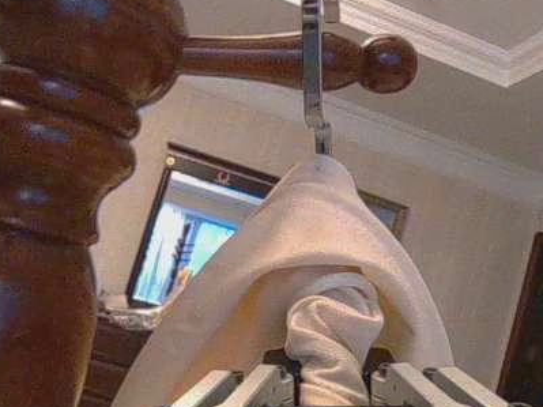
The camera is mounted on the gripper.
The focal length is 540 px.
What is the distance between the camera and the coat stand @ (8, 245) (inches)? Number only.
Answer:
9.0
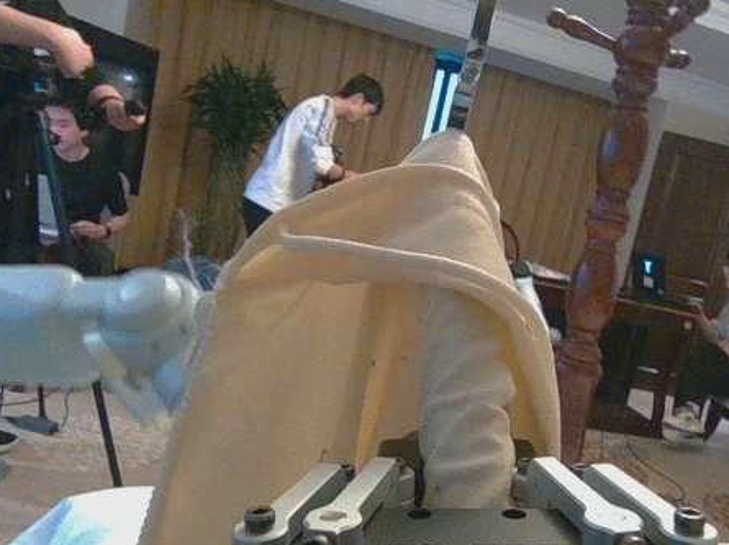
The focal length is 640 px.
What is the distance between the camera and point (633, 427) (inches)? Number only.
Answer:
145.1
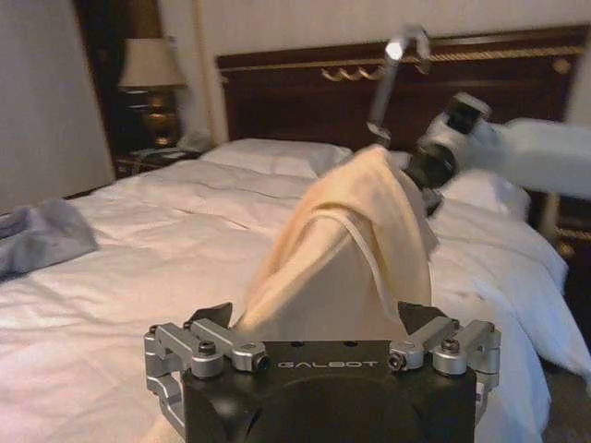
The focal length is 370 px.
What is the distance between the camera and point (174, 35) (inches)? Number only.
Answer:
102.8
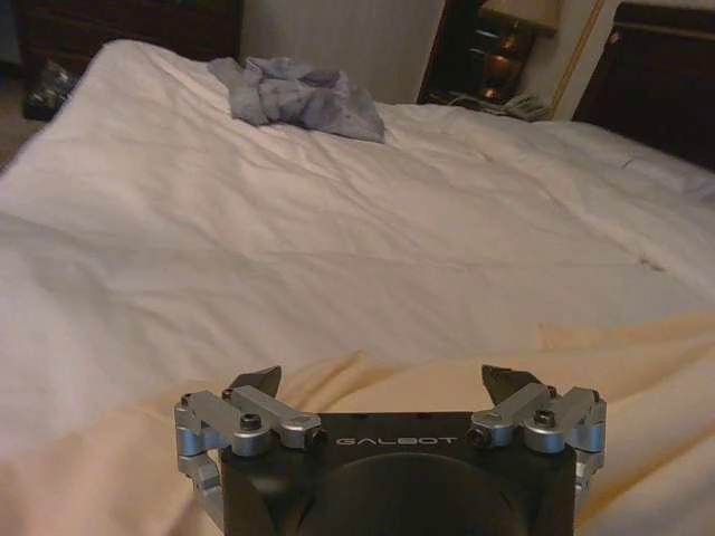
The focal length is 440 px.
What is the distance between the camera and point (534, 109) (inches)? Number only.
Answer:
91.0
